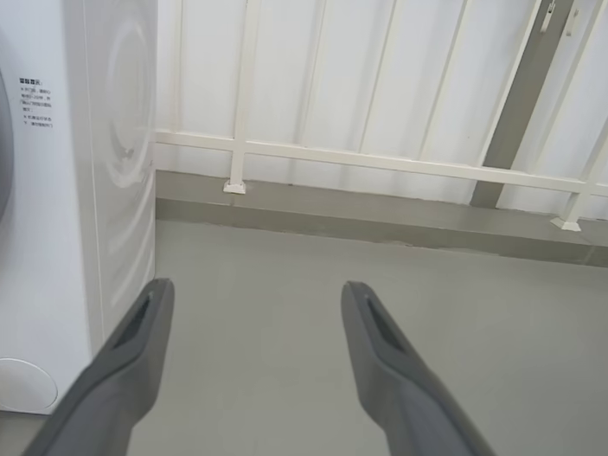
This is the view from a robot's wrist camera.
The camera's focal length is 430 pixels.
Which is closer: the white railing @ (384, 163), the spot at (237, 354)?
spot at (237, 354)
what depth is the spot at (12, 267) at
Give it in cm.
44.1
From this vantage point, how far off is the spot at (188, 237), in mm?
1122
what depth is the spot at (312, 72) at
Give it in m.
1.185
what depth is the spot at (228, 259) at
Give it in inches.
42.0
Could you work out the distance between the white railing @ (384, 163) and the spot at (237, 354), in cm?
75.6
